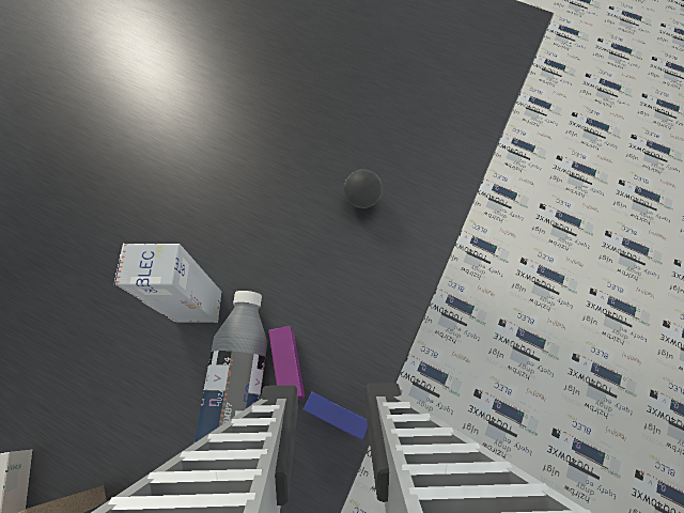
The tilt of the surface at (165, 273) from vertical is 90°.
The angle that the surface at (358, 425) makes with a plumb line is 90°.
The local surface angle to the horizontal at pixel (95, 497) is 89°.
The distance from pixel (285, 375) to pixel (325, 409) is 6.5 cm.
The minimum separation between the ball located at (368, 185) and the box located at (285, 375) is 17.8 cm.
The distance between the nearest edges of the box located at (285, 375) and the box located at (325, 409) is 1.0 cm.
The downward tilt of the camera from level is 68°.
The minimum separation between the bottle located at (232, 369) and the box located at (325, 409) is 5.0 cm.
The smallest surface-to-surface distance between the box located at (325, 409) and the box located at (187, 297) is 14.2 cm.
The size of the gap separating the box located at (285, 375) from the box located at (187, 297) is 7.1 cm.
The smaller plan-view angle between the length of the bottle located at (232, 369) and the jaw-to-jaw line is 85°.
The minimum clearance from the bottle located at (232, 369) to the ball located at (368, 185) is 16.3 cm.
